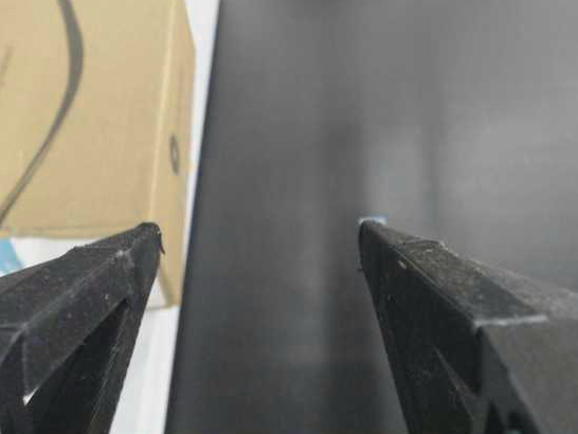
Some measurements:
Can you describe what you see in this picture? I see my two dark gripper fingers over a dark grey surface, with a tan cardboard box on the left and a small pale thing by the tip of the right finger.
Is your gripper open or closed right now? It is open.
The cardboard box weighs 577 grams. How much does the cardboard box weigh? The cardboard box weighs 577 grams.
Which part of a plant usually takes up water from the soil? The roots usually take up water from the soil.
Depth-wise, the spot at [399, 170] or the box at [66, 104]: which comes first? box at [66, 104]
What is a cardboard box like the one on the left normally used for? It is normally used for storing or shipping things.
